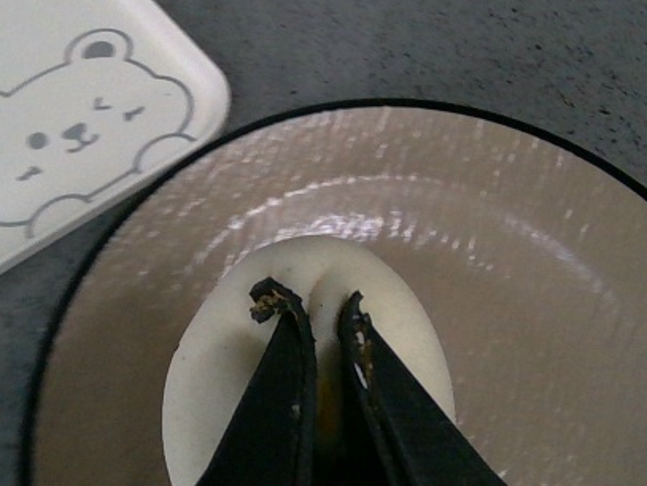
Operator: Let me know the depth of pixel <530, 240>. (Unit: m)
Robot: 0.226 m
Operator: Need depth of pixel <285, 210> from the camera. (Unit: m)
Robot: 0.230 m
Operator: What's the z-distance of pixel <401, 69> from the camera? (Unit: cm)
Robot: 30.8 cm
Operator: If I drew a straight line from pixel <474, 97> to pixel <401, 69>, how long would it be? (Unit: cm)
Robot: 3.7 cm
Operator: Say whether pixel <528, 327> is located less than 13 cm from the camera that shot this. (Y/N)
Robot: N
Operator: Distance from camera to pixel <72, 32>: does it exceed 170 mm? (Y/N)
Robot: Y
